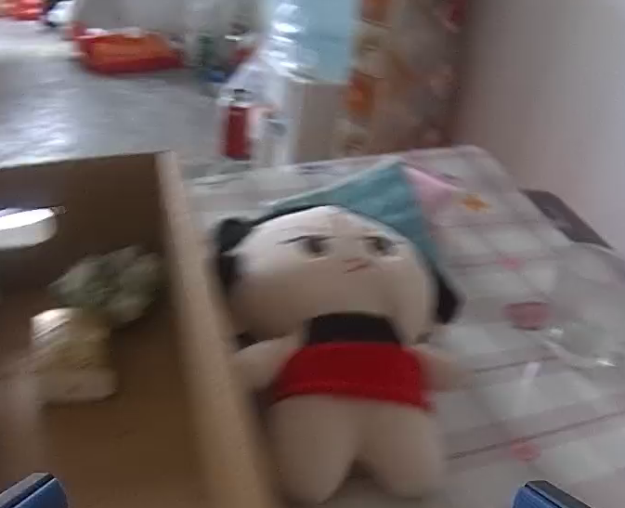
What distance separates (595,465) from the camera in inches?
16.16

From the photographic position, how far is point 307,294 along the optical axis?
0.410 meters

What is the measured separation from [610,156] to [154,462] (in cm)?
74.9

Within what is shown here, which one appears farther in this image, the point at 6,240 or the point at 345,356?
the point at 6,240

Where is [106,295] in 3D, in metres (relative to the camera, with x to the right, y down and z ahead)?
(-0.147, 0.028, 0.483)

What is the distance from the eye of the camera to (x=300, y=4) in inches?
53.18

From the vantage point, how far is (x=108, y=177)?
0.511 meters

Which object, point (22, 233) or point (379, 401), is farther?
point (22, 233)

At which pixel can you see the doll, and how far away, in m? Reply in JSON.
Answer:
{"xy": [347, 348], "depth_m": 0.386}

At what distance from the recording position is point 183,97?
2.281m

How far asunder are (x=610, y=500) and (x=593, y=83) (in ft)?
2.275

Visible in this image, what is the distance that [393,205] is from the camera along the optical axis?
617 millimetres

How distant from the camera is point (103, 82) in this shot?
2.384 meters

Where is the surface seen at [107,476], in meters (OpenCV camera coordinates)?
(-0.118, 0.127, 0.375)

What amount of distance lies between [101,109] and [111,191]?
1.736 meters

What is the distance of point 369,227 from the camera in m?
0.460

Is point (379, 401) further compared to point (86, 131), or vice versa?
point (86, 131)

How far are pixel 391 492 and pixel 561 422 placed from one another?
151 millimetres
